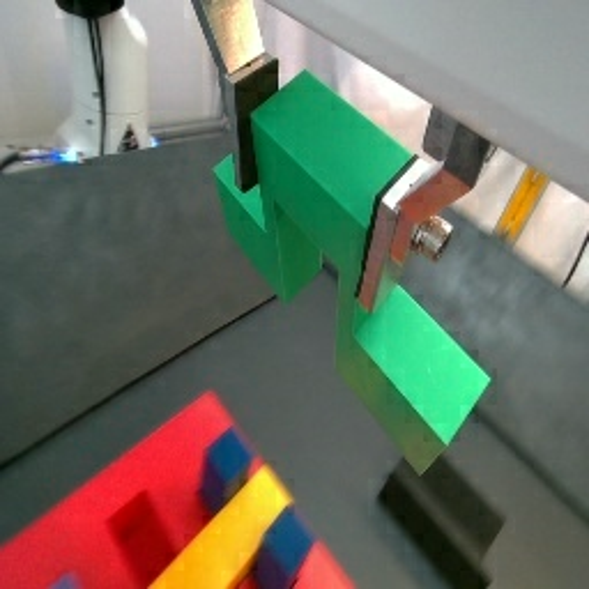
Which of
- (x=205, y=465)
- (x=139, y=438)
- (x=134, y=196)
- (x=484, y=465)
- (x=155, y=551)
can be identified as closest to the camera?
(x=205, y=465)

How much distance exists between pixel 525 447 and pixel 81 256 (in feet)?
2.086

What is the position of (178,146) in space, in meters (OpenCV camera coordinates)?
(-0.148, -0.153, 0.486)

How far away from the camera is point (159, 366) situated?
469mm

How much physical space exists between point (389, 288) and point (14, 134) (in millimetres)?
849

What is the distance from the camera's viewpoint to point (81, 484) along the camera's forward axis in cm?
36.0

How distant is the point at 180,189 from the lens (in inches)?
19.27

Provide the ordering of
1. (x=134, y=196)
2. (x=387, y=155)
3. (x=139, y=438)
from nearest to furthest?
(x=387, y=155) < (x=139, y=438) < (x=134, y=196)

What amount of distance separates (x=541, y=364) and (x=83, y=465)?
63.1cm

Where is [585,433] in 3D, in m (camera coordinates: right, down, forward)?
(0.429, 0.148, 0.514)

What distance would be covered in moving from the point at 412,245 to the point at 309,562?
28.3cm

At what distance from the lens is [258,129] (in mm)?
142

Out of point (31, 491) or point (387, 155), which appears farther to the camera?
point (31, 491)

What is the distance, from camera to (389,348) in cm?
15.7

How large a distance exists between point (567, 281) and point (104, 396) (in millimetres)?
724

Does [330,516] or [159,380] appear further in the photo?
[159,380]

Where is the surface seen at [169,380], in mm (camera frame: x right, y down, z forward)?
(-151, 80, 460)

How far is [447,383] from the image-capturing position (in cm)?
14.8

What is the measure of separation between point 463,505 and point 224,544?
307 millimetres

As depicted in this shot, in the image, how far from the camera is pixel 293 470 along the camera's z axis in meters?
0.429

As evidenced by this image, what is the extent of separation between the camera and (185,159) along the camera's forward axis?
0.494 m

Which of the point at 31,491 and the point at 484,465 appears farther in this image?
the point at 484,465

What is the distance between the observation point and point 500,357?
569 mm
